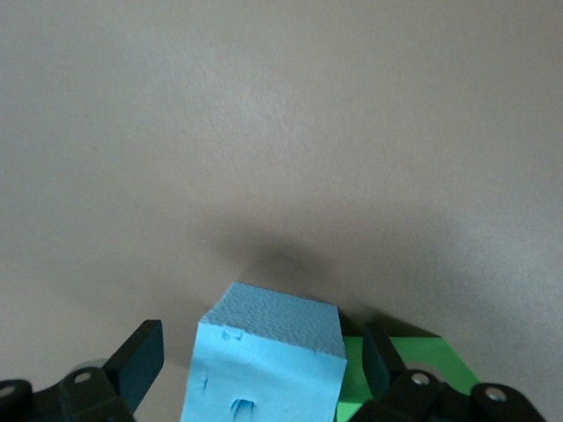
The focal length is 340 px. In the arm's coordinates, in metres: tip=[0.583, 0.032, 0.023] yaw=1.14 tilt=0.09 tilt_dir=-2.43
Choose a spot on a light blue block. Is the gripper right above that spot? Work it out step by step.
Light blue block: pixel (265, 360)
Where the gripper would land: (262, 343)
Offset right in the image ≈ 0.006 m
Offset up in the image ≈ 0.008 m, after correcting for the viewing angle (in raw pixels, the point is below the landing spot)
Image right, in the arm's axes = (cos(yaw), sin(yaw)) = (cos(1.14), sin(1.14)) = (0.418, 0.909)
Image up, in the arm's axes = (-sin(yaw), cos(yaw)) = (-0.909, 0.418)
Move = offset right · image right + offset up · image up = 0.006 · (0.418, 0.909) + 0.008 · (-0.909, 0.418) = (-0.005, 0.009) m
Goal = tip + move = (0.583, 0.032) + (-0.005, 0.009) = (0.578, 0.041) m
Length of the move = √((-0.005)² + 0.009²) = 0.010 m
Lined up (within 0.02 m)? 0.010 < 0.02, so yes
